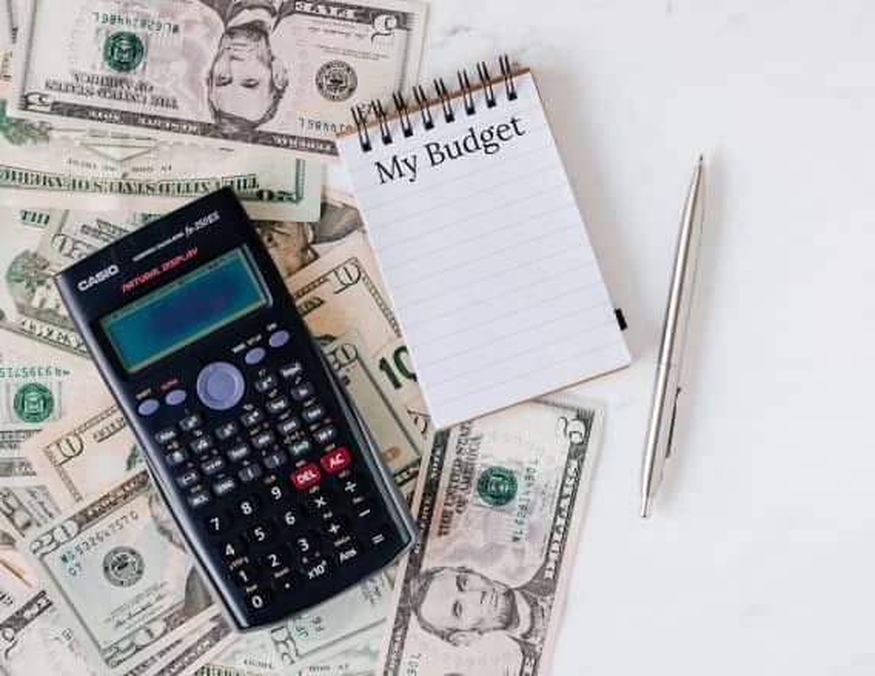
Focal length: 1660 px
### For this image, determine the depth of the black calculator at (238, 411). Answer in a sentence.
Along the camera's viewing axis, the black calculator at (238, 411) is 63.2 cm out.

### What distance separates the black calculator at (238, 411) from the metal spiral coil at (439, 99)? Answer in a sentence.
From the black calculator at (238, 411) to the metal spiral coil at (439, 99) it is 14.4 cm.

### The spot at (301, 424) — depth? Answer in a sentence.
The scene depth at the spot at (301, 424) is 63.5 cm.

